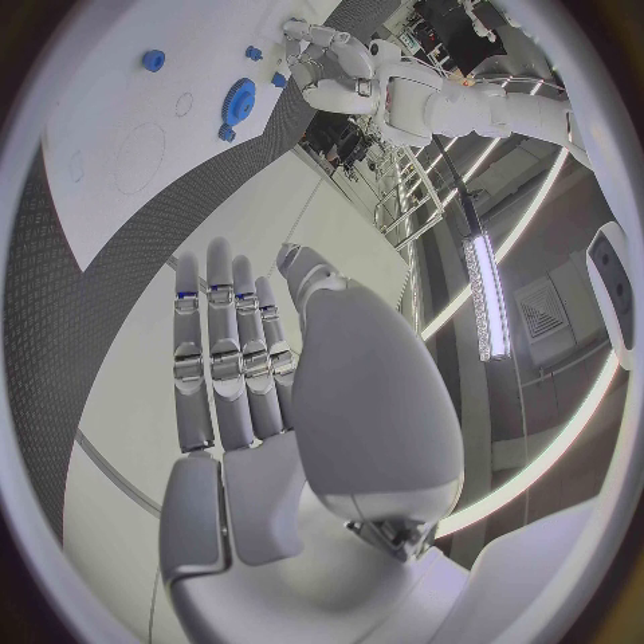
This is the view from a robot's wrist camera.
If I'm looking through this camera, how far away is the point at [452, 246], in cm? Say it as you would aloud.
Answer:
two hundred forty-one centimetres
how much deeper in the frame is the point at [444, 336] than the point at [342, 228]
Answer in cm. Say it as you would aloud.
Answer:
one hundred centimetres
Let me know how far beyond the point at [230, 149] the point at [293, 191] sits along the viewing direction. Answer in cm. Say it as you would aloud.
Answer:
ninety-five centimetres
Guess how far the point at [446, 344] is from the lens. Answer in cm. Say it as you would aloud.
Answer:
two hundred twenty-nine centimetres
The point at [334, 250] closer than 70 centimetres to the lens?
Answer:
no
How much is the distance from the point at [230, 149] to the point at [293, 191], in cm? Say it as you would aloud.
Answer:
one hundred eight centimetres
